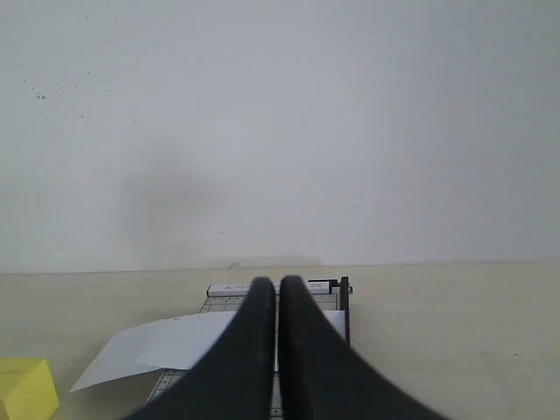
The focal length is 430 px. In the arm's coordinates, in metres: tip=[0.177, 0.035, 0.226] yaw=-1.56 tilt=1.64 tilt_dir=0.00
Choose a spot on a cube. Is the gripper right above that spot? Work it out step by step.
Cube: at (26, 388)
Going straight down, the gripper lands: below the picture
Offset right in the picture ~ -0.261 m
Offset up in the picture ~ 0.246 m
Picture right, in the arm's axes = (cos(yaw), sin(yaw)) = (cos(-1.56), sin(-1.56)) = (0.011, -1.000)
Picture up, in the arm's axes = (-sin(yaw), cos(yaw)) = (1.000, 0.011)
Move = offset right * picture right + offset up * picture up = -0.261 * (0.011, -1.000) + 0.246 * (1.000, 0.011) = (0.243, 0.264) m
Target = tip + move = (0.177, 0.035) + (0.243, 0.264) = (0.420, 0.299) m
Distance to move = sqrt(0.243**2 + 0.264**2) = 0.359 m
Lined up (within 0.02 m)? 0.359 >= 0.02, so no
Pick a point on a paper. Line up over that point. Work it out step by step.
Paper: at (158, 346)
Going straight down, the gripper lands: below the picture
Offset right in the picture ~ -0.152 m
Offset up in the picture ~ 0.309 m
Picture right, in the arm's axes = (cos(yaw), sin(yaw)) = (cos(-1.56), sin(-1.56)) = (0.011, -1.000)
Picture up, in the arm's axes = (-sin(yaw), cos(yaw)) = (1.000, 0.011)
Move = offset right * picture right + offset up * picture up = -0.152 * (0.011, -1.000) + 0.309 * (1.000, 0.011) = (0.307, 0.155) m
Target = tip + move = (0.177, 0.035) + (0.307, 0.155) = (0.484, 0.190) m
Distance to move = sqrt(0.307**2 + 0.155**2) = 0.344 m
Lined up already (within 0.02 m)? 0.344 >= 0.02, so no
